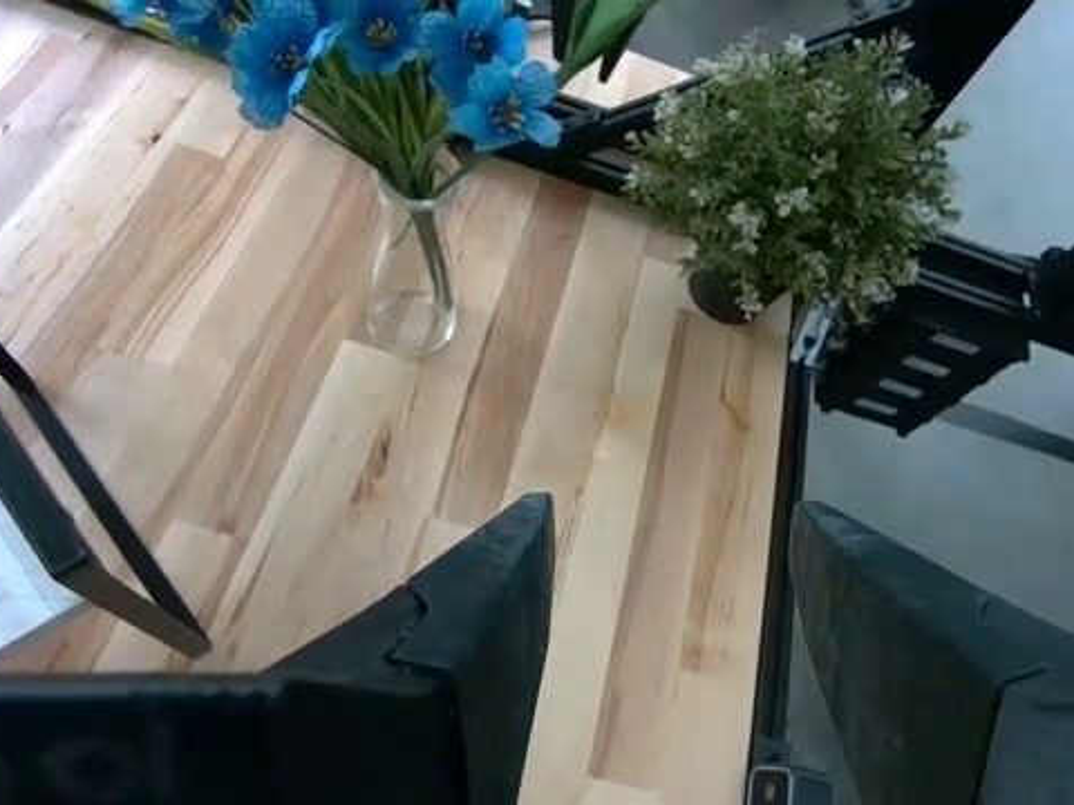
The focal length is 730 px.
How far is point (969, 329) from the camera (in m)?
0.649
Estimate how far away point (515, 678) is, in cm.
8.1
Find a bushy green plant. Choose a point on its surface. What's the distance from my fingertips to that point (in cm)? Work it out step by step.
Where the fingertips would meet: pixel (682, 535), depth ≈ 11.0 cm
Bushy green plant: pixel (793, 175), depth ≈ 40.2 cm
Ahead = object depth - fingertip depth = 40.2 - 11.0 = 29.2 cm
Right of the fingertips ≈ 8.9 cm
Down from the fingertips ≈ -14.9 cm
Straight-line distance = sqrt(ahead^2 + right^2 + down^2) = sqrt(29.2^2 + 8.9^2 + (-14.9)^2) = 34.0 cm
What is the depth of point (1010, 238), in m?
2.060
